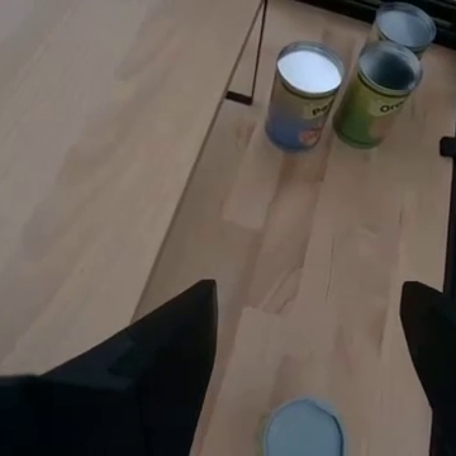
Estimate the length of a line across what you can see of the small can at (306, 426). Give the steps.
Real size ≈ 6.2 cm
Edge pixels: (262, 426), (342, 426)
Size in the image = 342 - 262 = 80 px
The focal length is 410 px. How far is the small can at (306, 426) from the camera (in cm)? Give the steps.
Depth = focal length × real size / size in the image = 410 × 6.2 / 80 = 31.8 cm
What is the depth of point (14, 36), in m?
0.298
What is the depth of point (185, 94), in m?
0.299
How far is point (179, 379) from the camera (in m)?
0.075
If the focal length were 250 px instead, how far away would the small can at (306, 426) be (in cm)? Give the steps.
Depth = focal length × real size / size in the image = 250 × 6.2 / 80 = 19.4 cm
